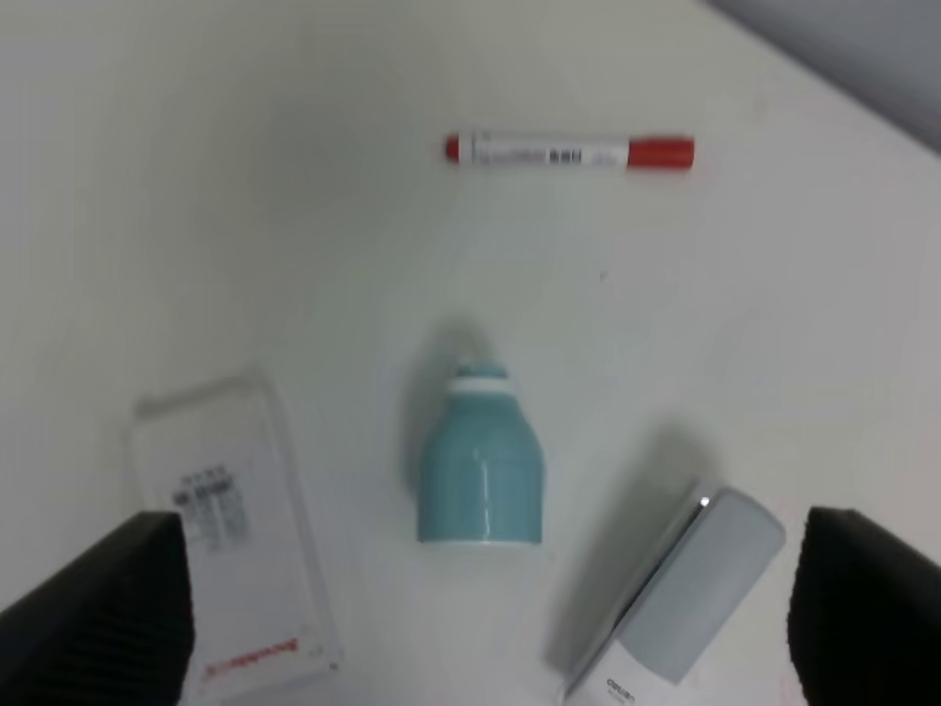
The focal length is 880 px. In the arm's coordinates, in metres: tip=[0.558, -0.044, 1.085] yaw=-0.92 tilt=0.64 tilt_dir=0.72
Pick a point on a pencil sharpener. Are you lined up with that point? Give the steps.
Pencil sharpener: at (482, 471)
Spot straight below the gripper: (514, 581)
Offset right in the image ≈ -0.012 m
Offset up in the image ≈ 0.045 m
Image right, in the arm's axes = (cos(yaw), sin(yaw)) = (cos(-0.92), sin(-0.92)) = (0.606, -0.796)
Image up, in the arm's axes = (-sin(yaw), cos(yaw)) = (0.796, 0.606)
Move = offset right · image right + offset up · image up = -0.012 · (0.606, -0.796) + 0.045 · (0.796, 0.606) = (0.029, 0.037) m
Goal = tip + move = (0.558, -0.044) + (0.029, 0.037) = (0.587, -0.007) m
Distance to move = √(0.029² + 0.037²) = 0.047 m
Lined up (within 0.02 m)? 0.047 ≥ 0.02, so no
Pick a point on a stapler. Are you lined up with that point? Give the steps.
Stapler: at (685, 603)
Spot straight below the gripper: (514, 581)
Offset right in the image ≈ 0.076 m
Offset up in the image ≈ -0.010 m
Image right, in the arm's axes = (cos(yaw), sin(yaw)) = (cos(-0.92), sin(-0.92)) = (0.606, -0.796)
Image up, in the arm's axes = (-sin(yaw), cos(yaw)) = (0.796, 0.606)
Move = offset right · image right + offset up · image up = 0.076 · (0.606, -0.796) + (-0.010) · (0.796, 0.606) = (0.038, -0.067) m
Goal = tip + move = (0.558, -0.044) + (0.038, -0.067) = (0.596, -0.111) m
Distance to move = √(0.038² + (-0.067)²) = 0.077 m
Lined up (within 0.02 m)? 0.077 ≥ 0.02, so no
